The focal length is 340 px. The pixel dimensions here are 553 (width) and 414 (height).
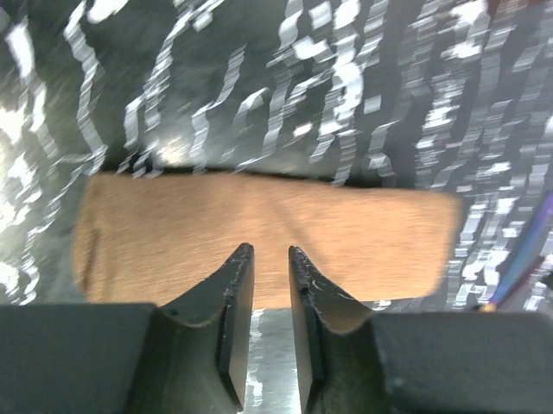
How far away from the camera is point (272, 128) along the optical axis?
0.208m

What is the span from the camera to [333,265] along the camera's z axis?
0.228m

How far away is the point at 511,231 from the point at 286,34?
345 mm

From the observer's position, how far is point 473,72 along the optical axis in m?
0.282

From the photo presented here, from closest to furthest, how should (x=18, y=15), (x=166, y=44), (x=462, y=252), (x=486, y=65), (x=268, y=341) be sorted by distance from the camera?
(x=18, y=15)
(x=166, y=44)
(x=268, y=341)
(x=486, y=65)
(x=462, y=252)

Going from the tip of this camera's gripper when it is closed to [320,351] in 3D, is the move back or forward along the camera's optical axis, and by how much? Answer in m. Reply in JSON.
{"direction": "back", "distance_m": 0.096}

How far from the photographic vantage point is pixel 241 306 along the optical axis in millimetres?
90

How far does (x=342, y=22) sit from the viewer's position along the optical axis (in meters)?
0.213

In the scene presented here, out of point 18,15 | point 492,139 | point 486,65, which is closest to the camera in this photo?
point 18,15

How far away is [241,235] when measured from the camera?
0.620 feet

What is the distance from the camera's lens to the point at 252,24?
186 millimetres

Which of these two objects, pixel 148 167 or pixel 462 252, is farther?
pixel 462 252

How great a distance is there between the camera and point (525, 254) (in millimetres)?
414

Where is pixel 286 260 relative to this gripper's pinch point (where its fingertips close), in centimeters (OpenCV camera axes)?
(0.7, 1.2, 6.0)

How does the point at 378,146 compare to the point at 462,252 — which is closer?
the point at 378,146

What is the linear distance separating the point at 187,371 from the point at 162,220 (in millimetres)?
125

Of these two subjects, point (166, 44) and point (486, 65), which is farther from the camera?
point (486, 65)

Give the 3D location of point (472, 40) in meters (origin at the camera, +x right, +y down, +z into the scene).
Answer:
(0.159, -0.139, 0.272)

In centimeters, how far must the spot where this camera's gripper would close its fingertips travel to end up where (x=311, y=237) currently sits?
6.7

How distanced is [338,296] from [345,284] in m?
0.156

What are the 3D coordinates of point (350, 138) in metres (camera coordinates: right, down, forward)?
(0.051, -0.051, 0.239)

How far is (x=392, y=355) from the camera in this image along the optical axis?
3.2 centimetres

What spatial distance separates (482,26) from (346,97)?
14.9cm

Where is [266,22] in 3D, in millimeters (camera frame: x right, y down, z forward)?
(-6, -107, 190)

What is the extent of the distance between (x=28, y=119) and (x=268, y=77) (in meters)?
0.123

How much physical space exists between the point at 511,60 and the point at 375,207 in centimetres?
20.8

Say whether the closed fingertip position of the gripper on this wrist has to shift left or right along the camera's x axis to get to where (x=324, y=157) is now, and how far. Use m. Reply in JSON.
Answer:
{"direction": "right", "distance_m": 0.034}
